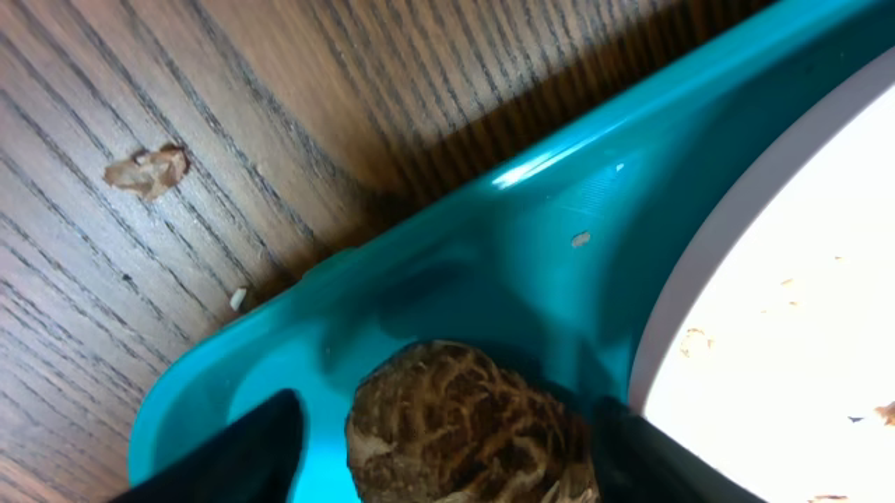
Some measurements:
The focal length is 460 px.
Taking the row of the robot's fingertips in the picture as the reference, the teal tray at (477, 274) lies above it.
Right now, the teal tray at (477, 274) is 3.0 cm from the gripper tips.
